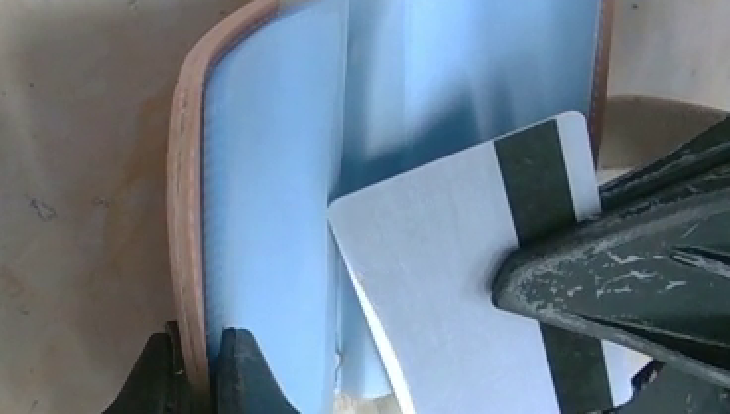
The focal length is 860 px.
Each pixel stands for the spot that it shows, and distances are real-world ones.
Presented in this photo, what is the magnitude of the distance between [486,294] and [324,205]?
0.144 feet

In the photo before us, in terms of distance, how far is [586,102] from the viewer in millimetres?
214

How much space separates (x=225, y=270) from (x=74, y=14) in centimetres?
5.0

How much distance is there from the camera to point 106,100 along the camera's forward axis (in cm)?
14.6

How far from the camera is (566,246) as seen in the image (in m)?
0.188

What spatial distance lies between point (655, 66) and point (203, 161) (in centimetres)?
17.9

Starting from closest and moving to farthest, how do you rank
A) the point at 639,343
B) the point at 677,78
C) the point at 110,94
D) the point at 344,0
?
the point at 110,94
the point at 344,0
the point at 639,343
the point at 677,78

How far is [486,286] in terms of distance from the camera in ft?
0.641

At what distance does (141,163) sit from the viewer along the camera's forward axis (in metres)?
0.155

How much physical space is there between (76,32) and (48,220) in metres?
0.033

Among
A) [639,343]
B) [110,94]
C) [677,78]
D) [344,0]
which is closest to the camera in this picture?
[110,94]

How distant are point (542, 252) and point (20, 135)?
0.358 feet

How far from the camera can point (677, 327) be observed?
7.91 inches

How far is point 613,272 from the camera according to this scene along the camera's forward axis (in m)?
0.192

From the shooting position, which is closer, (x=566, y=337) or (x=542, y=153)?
(x=542, y=153)

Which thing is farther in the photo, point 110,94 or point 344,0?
point 344,0

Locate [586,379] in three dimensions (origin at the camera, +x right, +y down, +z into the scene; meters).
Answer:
(0.051, 0.041, 0.213)

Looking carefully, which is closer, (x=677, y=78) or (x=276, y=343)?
(x=276, y=343)

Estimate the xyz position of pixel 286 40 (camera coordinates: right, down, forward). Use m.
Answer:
(-0.015, -0.030, 0.157)

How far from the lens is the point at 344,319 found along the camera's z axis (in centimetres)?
19.4

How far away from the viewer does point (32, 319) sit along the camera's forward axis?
0.147m

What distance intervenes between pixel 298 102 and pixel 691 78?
17.3 cm

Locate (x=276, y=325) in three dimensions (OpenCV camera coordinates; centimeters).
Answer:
(-1.8, 2.4, 17.1)
